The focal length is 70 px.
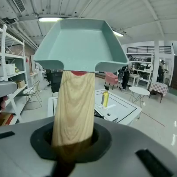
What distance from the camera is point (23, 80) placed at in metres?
1.294

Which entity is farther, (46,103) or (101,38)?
(46,103)

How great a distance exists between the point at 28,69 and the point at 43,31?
225.0cm

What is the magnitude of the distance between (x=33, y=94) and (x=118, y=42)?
301.2 centimetres

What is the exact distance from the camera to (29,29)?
59.03 inches

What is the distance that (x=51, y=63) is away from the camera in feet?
0.335

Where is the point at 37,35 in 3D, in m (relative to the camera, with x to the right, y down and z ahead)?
(-2.694, -2.970, 2.221)

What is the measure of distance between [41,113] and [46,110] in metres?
0.179

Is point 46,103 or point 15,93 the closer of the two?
point 15,93

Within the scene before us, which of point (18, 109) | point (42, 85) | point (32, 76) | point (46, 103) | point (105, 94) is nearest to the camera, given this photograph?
point (105, 94)

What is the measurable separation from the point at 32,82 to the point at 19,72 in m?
1.482

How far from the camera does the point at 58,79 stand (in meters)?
1.602

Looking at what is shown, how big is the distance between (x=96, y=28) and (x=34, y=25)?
3419 mm

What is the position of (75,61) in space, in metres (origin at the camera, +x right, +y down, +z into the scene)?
(-0.020, -0.041, 0.095)

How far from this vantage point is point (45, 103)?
176.5 cm

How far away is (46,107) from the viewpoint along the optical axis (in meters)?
1.591

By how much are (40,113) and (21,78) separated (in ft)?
4.503

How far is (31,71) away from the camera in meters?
3.263

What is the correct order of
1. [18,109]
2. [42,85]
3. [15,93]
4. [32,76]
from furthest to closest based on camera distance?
[42,85]
[32,76]
[18,109]
[15,93]

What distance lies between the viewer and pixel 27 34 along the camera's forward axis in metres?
1.761

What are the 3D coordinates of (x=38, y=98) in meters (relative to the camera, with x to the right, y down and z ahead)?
(-1.789, 0.410, 1.927)

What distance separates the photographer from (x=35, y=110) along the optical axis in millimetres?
1403

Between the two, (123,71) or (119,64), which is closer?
(119,64)
